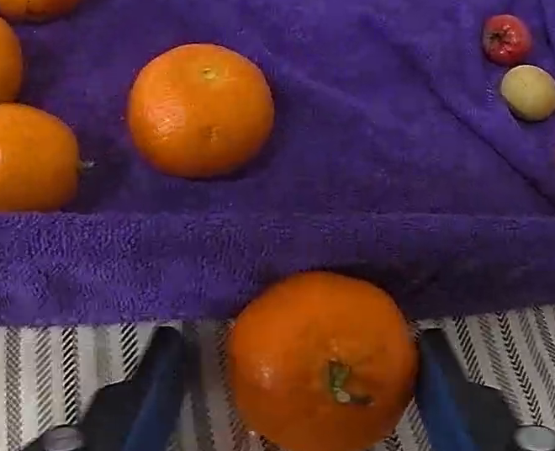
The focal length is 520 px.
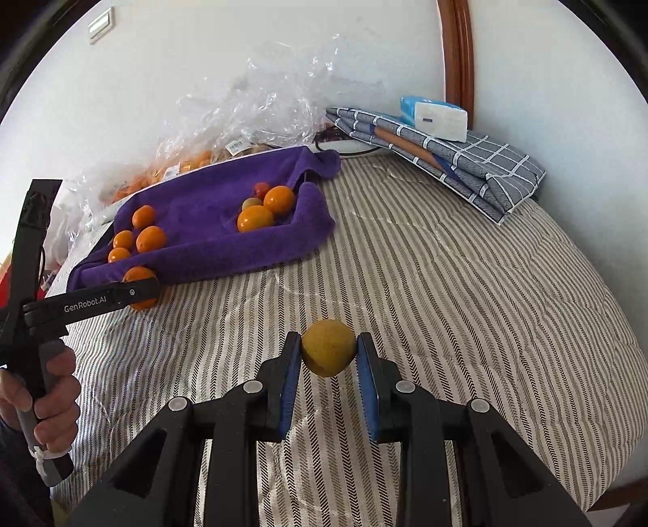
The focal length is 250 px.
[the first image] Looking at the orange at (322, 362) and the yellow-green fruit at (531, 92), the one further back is the yellow-green fruit.
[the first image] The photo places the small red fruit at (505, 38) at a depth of 8.0 inches.
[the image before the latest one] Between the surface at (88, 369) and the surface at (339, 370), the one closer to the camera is the surface at (339, 370).
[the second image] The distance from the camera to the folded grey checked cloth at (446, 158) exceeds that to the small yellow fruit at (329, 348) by 5.0 inches.
